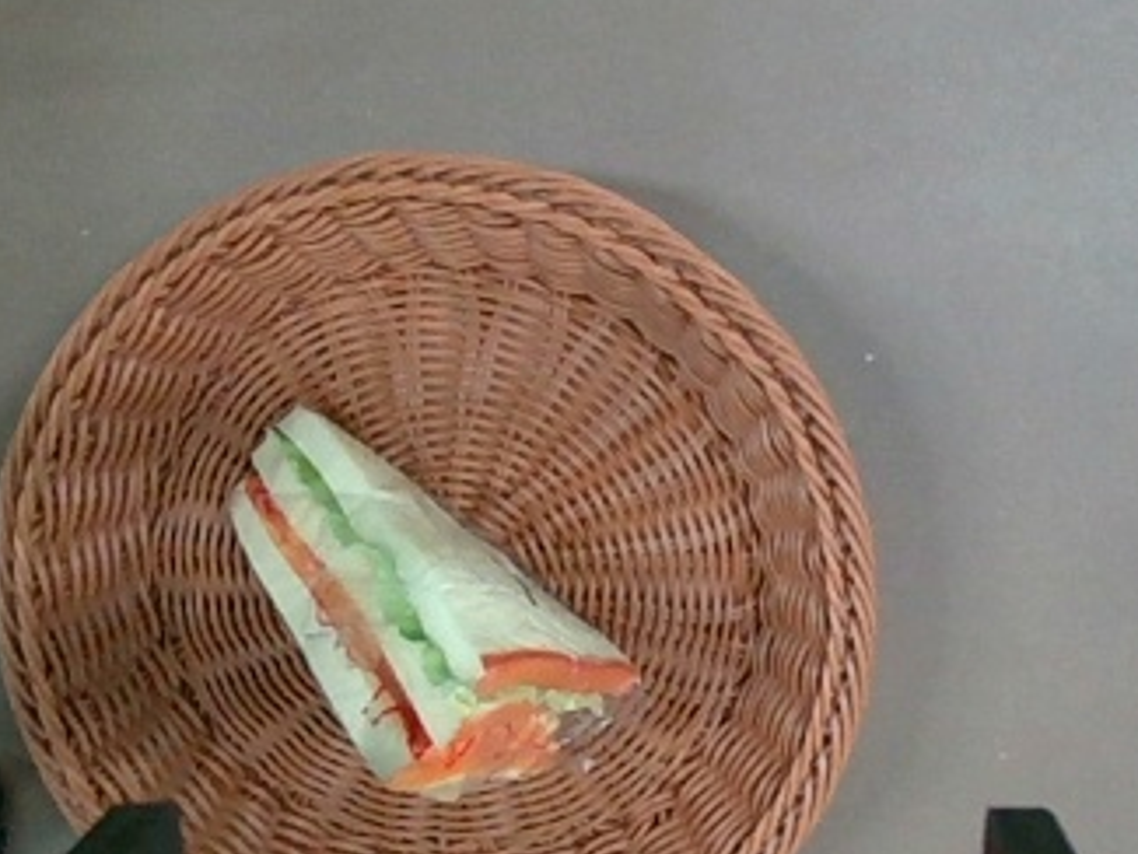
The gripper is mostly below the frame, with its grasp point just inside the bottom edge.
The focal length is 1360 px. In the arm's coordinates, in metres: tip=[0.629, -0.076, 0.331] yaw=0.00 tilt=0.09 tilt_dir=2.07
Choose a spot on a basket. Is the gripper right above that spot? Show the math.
Basket: at (656, 414)
Going straight down, the gripper lands at: (693, 462)
Error right in the image ≈ -0.013 m
Error up in the image ≈ 0.016 m
Image right, in the arm's axes = (cos(yaw), sin(yaw)) = (cos(0.00), sin(0.00)) = (1.000, 0.000)
Image up, in the arm's axes = (-sin(yaw), cos(yaw)) = (0.000, 1.000)
Move = error right * image right + error up * image up = -0.013 * (1.000, 0.000) + 0.016 * (0.000, 1.000) = (-0.013, 0.016) m
New position = tip + move = (0.629, -0.076) + (-0.013, 0.016) = (0.616, -0.060) m
Distance to move = sqrt((-0.013)^2 + 0.016^2) = 0.021 m
Lined up (within 0.02 m)? 0.021 >= 0.02, so no
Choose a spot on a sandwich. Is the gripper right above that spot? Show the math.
Sandwich: at (418, 649)
Going straight down, the gripper lands at: (693, 462)
Error right in the image ≈ -0.074 m
Error up in the image ≈ -0.038 m
Image right, in the arm's axes = (cos(yaw), sin(yaw)) = (cos(0.00), sin(0.00)) = (1.000, 0.000)
Image up, in the arm's axes = (-sin(yaw), cos(yaw)) = (0.000, 1.000)
Move = error right * image right + error up * image up = -0.074 * (1.000, 0.000) + (-0.038) * (0.000, 1.000) = (-0.074, -0.038) m
New position = tip + move = (0.629, -0.076) + (-0.074, -0.038) = (0.555, -0.114) m
Distance to move = sqrt((-0.074)^2 + (-0.038)^2) = 0.083 m
Lined up (within 0.02 m)? 0.083 >= 0.02, so no
